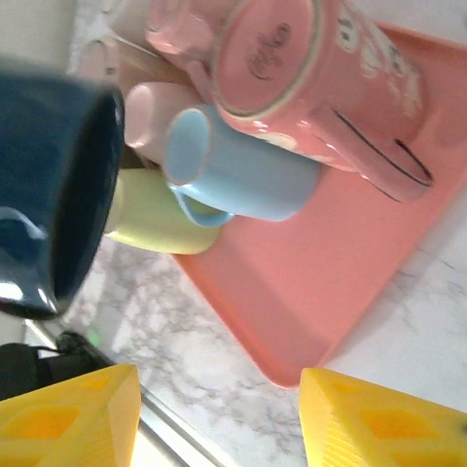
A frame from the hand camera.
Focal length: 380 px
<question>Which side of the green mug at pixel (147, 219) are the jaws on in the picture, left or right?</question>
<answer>right</answer>
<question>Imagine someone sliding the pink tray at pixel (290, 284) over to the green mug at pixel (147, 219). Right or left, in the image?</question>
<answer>left</answer>
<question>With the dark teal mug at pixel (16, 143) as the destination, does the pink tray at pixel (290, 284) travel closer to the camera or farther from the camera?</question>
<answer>closer</answer>
